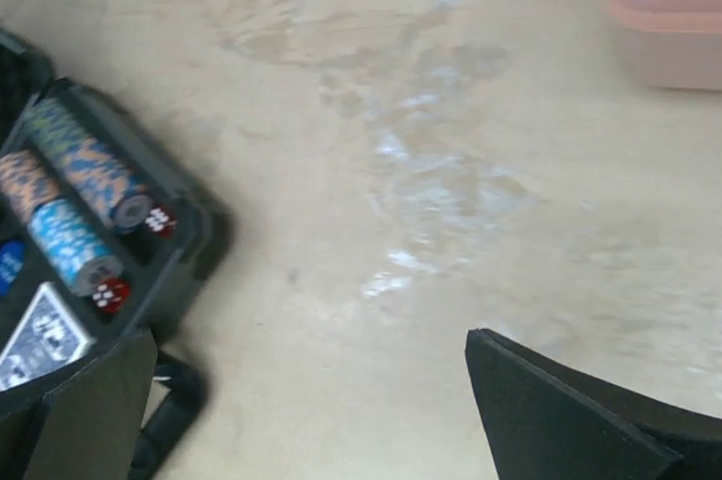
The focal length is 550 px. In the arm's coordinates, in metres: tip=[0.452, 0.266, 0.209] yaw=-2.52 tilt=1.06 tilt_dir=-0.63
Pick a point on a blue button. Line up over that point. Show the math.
Blue button: pixel (9, 258)
Going straight down, the gripper lands at: (474, 334)
Gap right in the picture ≈ -0.380 m
Gap up in the picture ≈ 0.068 m
Picture right, in the arm's axes = (cos(yaw), sin(yaw)) = (cos(-2.52), sin(-2.52)) = (-0.813, -0.582)
Picture up, in the arm's axes = (-sin(yaw), cos(yaw)) = (0.582, -0.813)
Move = gap right · picture right + gap up · picture up = -0.380 · (-0.813, -0.582) + 0.068 · (0.582, -0.813) = (0.349, 0.166) m
New position = tip + move = (0.452, 0.266) + (0.349, 0.166) = (0.801, 0.432) m
Length of the move = √(0.349² + 0.166²) = 0.386 m
Lined up to begin with (within 0.02 m)? 0.386 ≥ 0.02, so no
